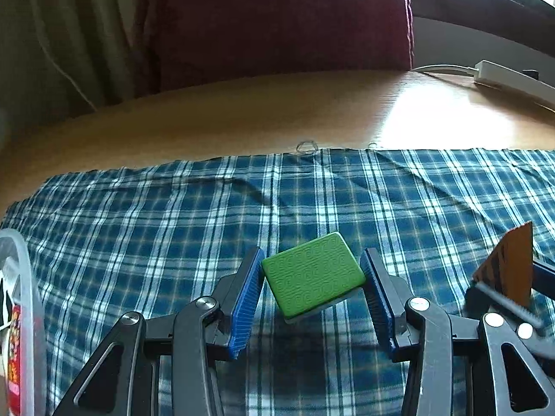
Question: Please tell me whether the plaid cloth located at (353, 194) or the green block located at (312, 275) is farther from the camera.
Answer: The plaid cloth

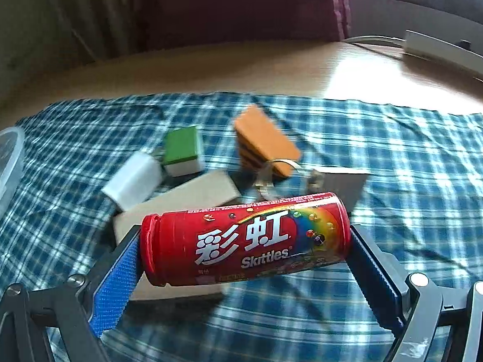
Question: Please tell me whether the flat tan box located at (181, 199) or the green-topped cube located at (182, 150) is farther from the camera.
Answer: The green-topped cube

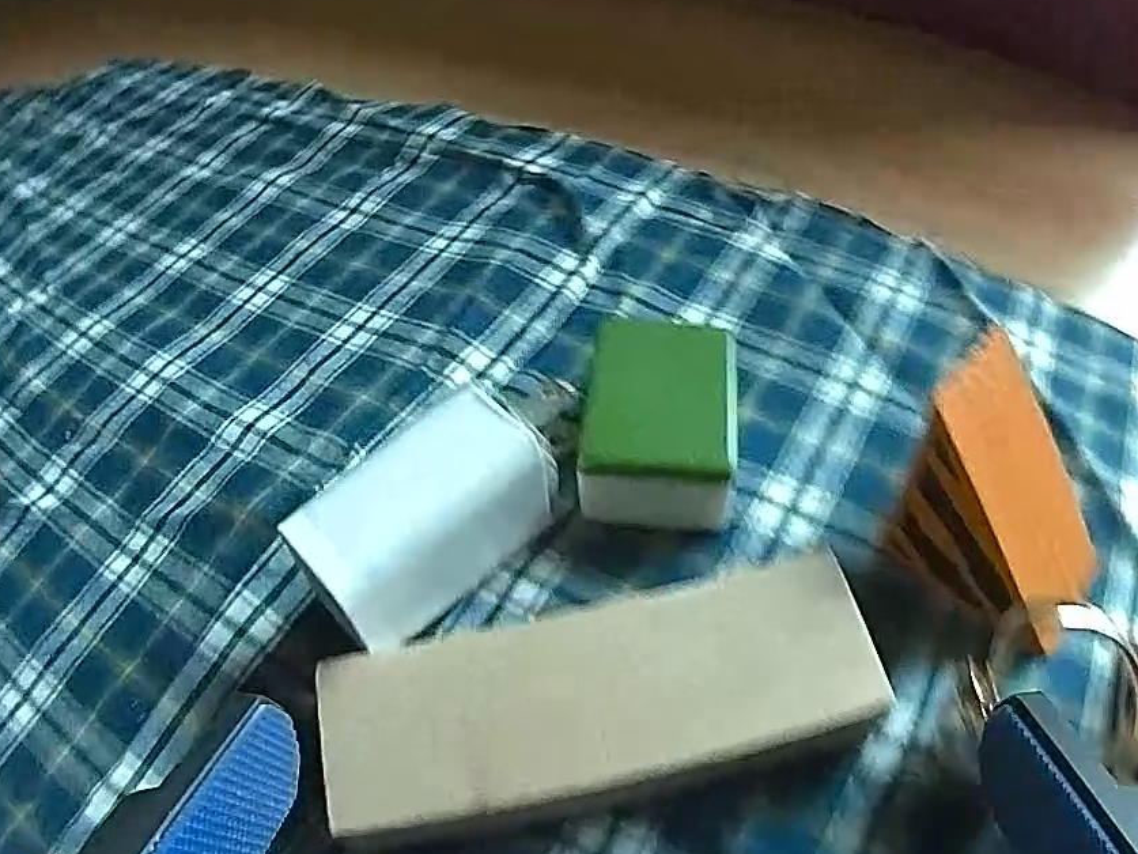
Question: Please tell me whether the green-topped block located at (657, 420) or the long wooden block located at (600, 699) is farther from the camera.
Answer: The green-topped block

